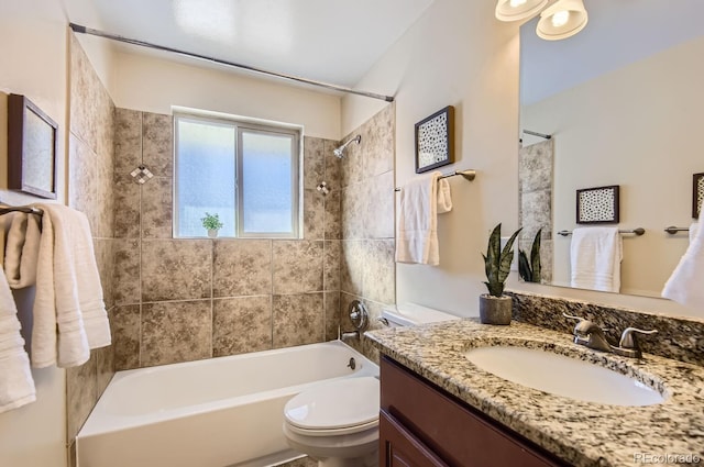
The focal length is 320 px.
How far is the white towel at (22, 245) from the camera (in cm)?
92.3
